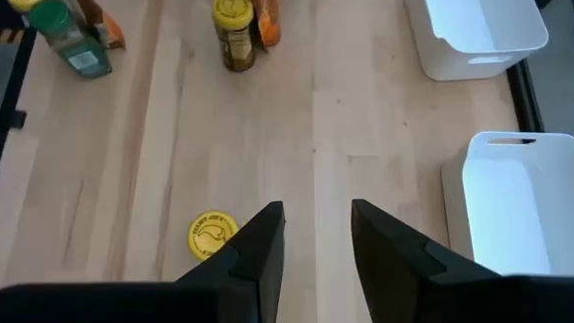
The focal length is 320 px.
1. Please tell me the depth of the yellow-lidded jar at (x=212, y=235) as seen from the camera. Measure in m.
0.301 metres or so.
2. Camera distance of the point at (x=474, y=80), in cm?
Around 48.8 centimetres.
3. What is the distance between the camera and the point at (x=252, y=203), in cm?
Estimated at 41.8 centimetres.
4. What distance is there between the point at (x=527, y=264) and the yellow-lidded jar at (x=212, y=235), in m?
0.394 metres
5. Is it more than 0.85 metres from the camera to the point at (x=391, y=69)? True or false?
False.
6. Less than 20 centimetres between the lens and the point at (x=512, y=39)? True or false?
False.
